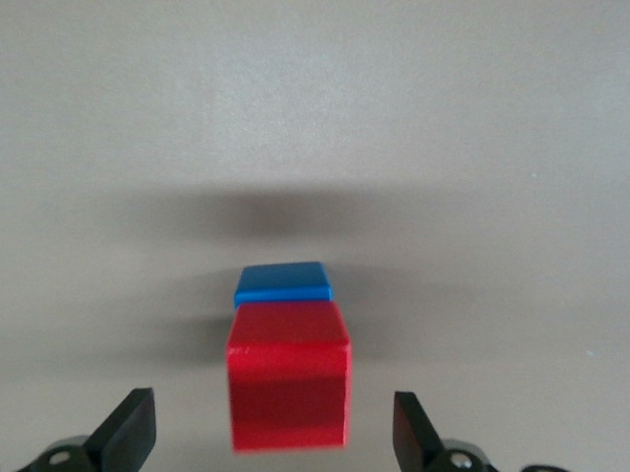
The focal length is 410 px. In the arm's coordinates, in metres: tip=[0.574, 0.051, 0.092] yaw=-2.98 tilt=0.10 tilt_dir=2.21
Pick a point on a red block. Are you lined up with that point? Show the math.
Red block: pixel (288, 387)
Going straight down, the gripper lands at: (277, 399)
Error right in the image ≈ 0.005 m
Error up in the image ≈ 0.005 m
Image right, in the arm's axes = (cos(yaw), sin(yaw)) = (cos(-2.98), sin(-2.98)) = (-0.987, -0.161)
Image up, in the arm's axes = (-sin(yaw), cos(yaw)) = (0.161, -0.987)
Move = error right · image right + error up · image up = 0.005 · (-0.987, -0.161) + 0.005 · (0.161, -0.987) = (-0.004, -0.006) m
New position = tip + move = (0.574, 0.051) + (-0.004, -0.006) = (0.570, 0.045) m
Distance to move = √((-0.004)² + (-0.006)²) = 0.007 m
Lined up (within 0.02 m)? 0.007 < 0.02, so yes
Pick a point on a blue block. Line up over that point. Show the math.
Blue block: pixel (283, 283)
Going straight down, the gripper lands at: (277, 399)
Error right in the image ≈ 0.004 m
Error up in the image ≈ 0.033 m
Image right, in the arm's axes = (cos(yaw), sin(yaw)) = (cos(-2.98), sin(-2.98)) = (-0.987, -0.161)
Image up, in the arm's axes = (-sin(yaw), cos(yaw)) = (0.161, -0.987)
Move = error right · image right + error up · image up = 0.004 · (-0.987, -0.161) + 0.033 · (0.161, -0.987) = (0.001, -0.033) m
New position = tip + move = (0.574, 0.051) + (0.001, -0.033) = (0.575, 0.018) m
Distance to move = √(0.001² + (-0.033)²) = 0.033 m
Lined up before the move (within 0.02 m)? 0.033 ≥ 0.02, so no
